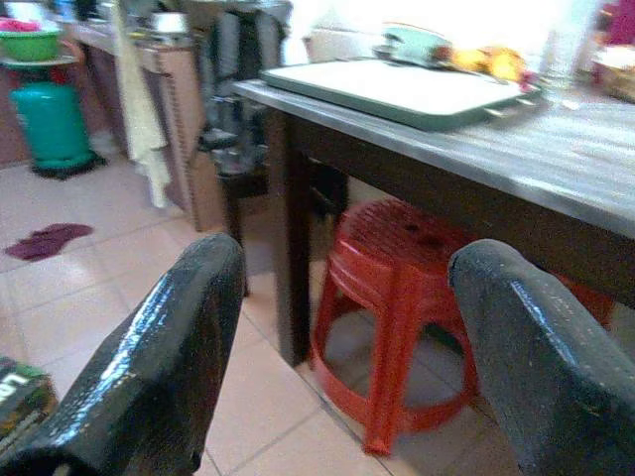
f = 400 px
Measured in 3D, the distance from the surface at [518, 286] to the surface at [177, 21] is 1.41 m.
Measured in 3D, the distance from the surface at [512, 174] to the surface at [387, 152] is 0.15 m.
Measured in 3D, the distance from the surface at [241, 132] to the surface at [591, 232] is 0.84 m.
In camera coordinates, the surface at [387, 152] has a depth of 0.47 m.
